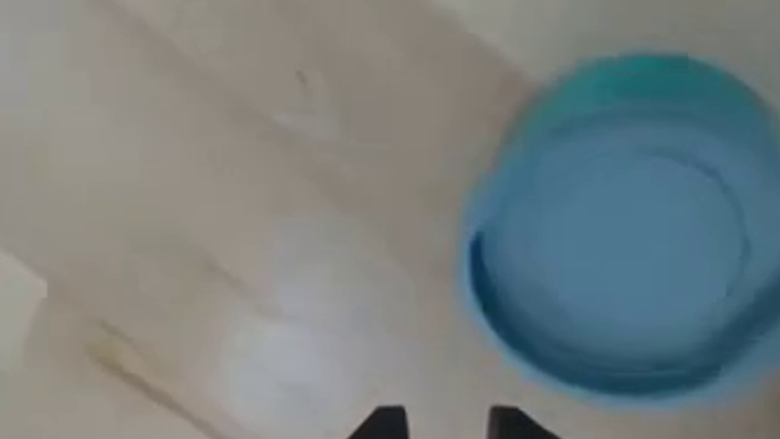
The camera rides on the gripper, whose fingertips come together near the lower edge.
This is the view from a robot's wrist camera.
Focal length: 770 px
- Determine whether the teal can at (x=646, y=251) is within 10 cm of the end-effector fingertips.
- Yep
